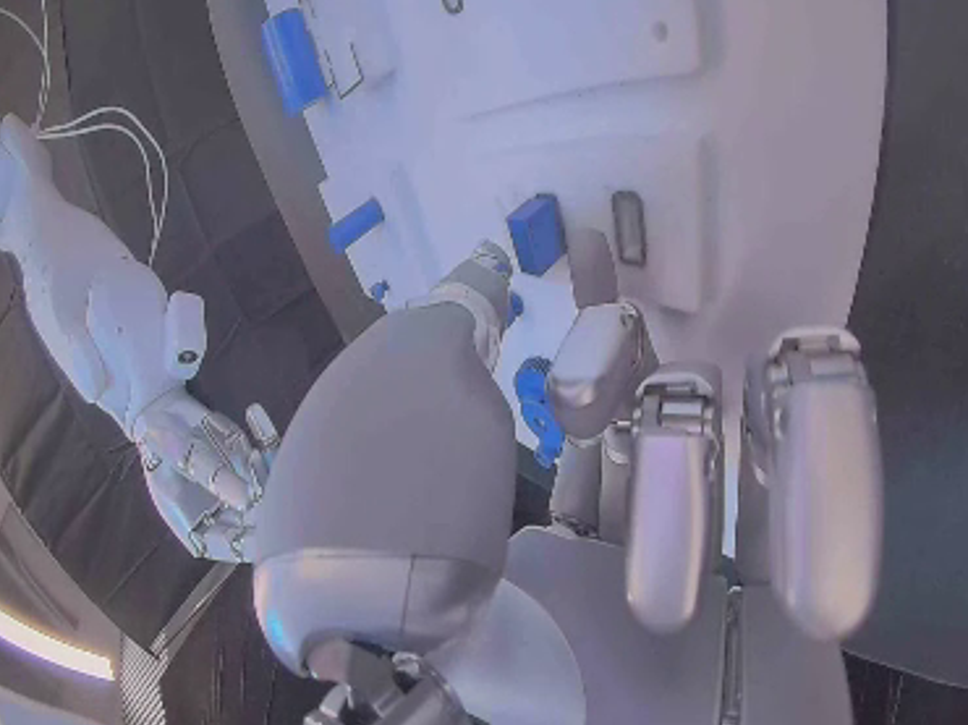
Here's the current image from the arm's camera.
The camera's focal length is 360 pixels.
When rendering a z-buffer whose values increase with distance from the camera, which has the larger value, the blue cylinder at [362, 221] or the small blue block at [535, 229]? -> the blue cylinder
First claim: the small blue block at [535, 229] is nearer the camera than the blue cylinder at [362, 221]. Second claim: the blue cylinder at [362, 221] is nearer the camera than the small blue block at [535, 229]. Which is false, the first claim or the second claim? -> the second claim
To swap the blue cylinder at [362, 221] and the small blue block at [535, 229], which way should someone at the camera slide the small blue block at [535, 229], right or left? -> left
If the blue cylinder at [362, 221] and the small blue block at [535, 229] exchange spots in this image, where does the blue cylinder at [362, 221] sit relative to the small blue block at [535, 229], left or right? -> right
